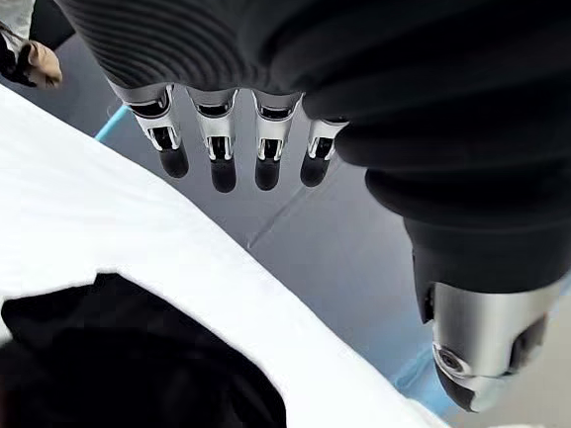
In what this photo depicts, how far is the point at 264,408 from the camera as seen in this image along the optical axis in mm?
129

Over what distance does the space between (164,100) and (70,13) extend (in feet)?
0.196

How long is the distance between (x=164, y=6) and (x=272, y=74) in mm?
25

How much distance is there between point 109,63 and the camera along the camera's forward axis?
0.085 metres

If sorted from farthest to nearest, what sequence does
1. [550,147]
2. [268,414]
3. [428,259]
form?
[268,414] > [428,259] > [550,147]

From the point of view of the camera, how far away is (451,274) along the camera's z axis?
6.3cm

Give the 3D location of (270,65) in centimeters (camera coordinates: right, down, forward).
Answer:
(-0.3, -3.2, 6.6)

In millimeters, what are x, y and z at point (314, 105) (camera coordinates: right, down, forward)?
(6, -23, 65)

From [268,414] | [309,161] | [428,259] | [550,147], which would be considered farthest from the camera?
[309,161]

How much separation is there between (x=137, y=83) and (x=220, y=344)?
0.398ft

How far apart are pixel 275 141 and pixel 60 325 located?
0.459 ft

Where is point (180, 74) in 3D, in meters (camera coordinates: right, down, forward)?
(-0.029, -0.038, 0.084)

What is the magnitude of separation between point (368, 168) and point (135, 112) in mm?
107

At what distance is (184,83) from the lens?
8.9 cm

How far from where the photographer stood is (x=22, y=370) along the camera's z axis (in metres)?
0.105

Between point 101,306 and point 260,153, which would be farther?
point 260,153

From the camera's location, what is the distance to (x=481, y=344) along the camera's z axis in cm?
6.9

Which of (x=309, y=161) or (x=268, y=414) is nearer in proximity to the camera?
(x=268, y=414)

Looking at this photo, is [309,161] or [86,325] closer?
[86,325]

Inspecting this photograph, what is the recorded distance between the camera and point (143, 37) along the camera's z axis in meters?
0.071

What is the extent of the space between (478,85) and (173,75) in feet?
0.246

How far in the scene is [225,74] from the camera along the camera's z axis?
3.17 inches

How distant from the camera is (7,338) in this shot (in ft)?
0.377
